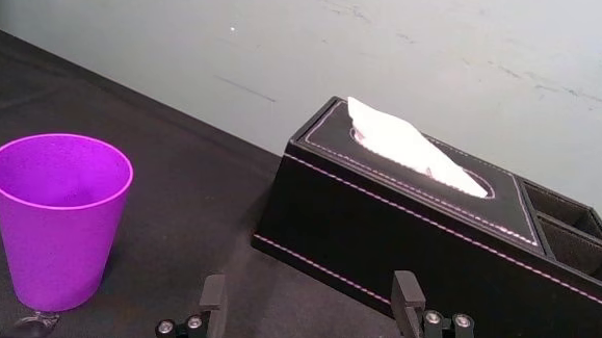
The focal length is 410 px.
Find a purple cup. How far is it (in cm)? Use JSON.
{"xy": [59, 216], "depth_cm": 17.7}
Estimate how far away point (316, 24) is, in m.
0.632
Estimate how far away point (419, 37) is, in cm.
58.9
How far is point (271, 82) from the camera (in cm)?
69.2
